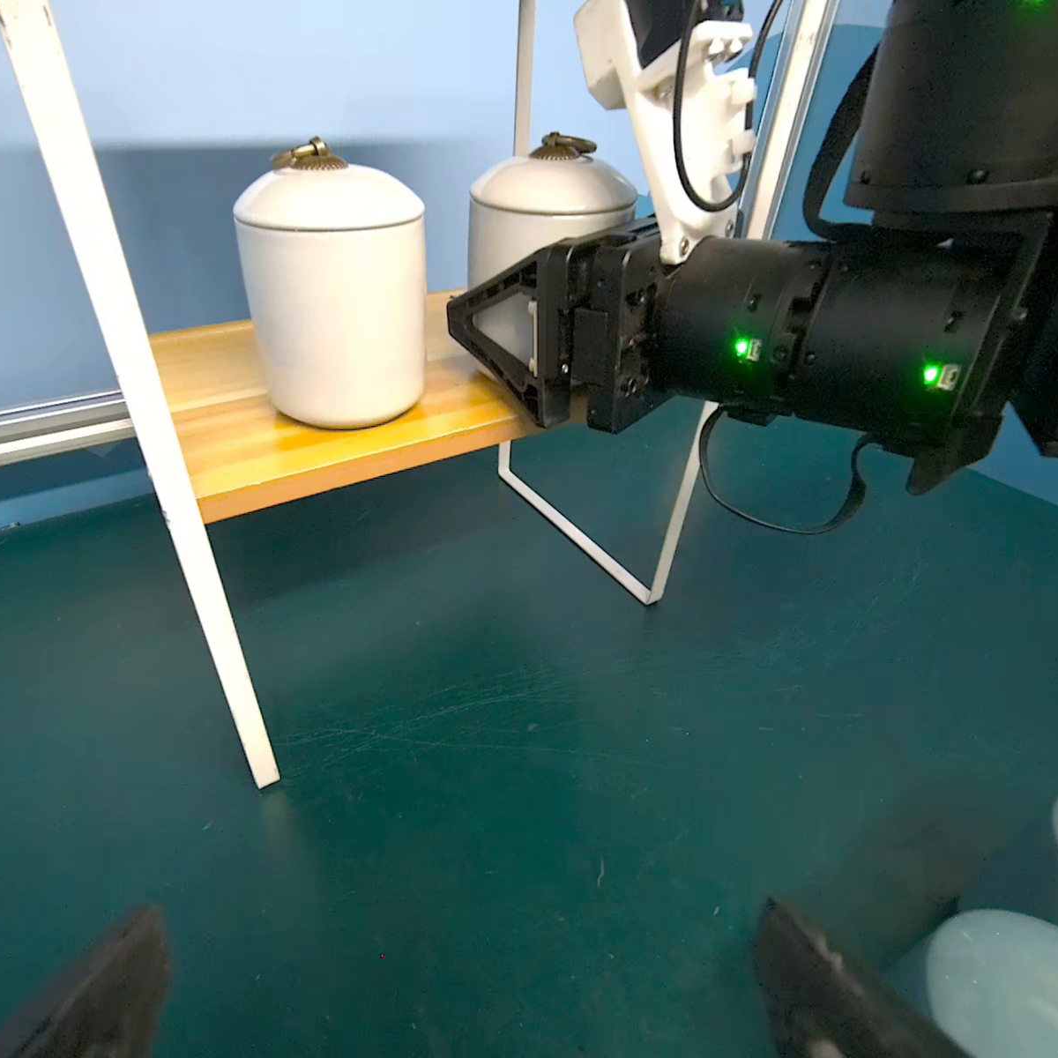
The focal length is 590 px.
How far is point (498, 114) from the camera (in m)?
0.543
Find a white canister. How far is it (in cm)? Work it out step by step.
Position in the image: (325, 218)
Edge pixels: (245, 285), (425, 279)
Apparent span = √((425 − 245)² + (285 − 279)²) = 180 px
True span ≈ 7.0 cm
Distance = focal length × true span ÷ apparent span = 590 × 7.0 ÷ 180 = 22.9 cm
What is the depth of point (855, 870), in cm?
28.4
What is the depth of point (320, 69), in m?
0.455
